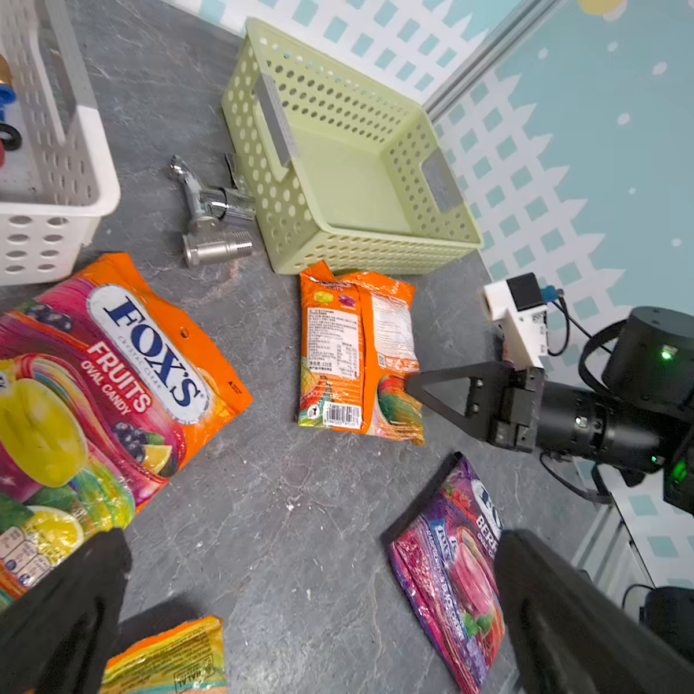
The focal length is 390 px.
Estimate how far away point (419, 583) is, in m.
0.32
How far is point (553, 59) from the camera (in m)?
0.65
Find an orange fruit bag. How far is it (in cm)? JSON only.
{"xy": [16, 437], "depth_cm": 18.5}
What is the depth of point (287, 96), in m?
0.43
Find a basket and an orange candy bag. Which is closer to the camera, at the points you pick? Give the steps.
Basket: at (343, 169), depth ~ 50.2 cm
Orange candy bag: at (359, 360), depth ~ 35.1 cm
Compare the depths: 35.1 < 50.2
Answer: orange candy bag
